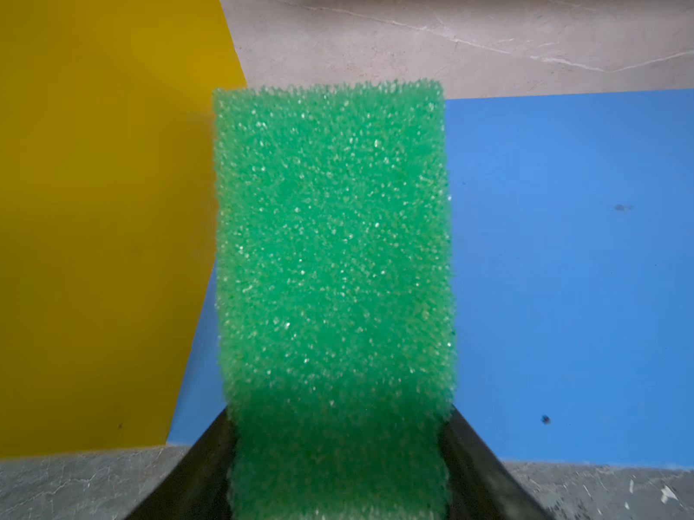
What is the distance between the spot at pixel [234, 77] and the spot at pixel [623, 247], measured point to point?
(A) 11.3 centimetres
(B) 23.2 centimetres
B
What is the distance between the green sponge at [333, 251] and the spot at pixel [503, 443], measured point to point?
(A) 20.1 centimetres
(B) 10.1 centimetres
B
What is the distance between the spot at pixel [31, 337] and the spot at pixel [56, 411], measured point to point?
2.0 centimetres
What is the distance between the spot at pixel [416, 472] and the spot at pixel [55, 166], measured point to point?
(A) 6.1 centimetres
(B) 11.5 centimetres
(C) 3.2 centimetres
B
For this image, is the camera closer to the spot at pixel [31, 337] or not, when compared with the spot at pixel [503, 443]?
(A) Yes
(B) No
A
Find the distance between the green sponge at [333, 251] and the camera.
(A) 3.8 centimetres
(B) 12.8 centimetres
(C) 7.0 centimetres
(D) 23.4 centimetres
C
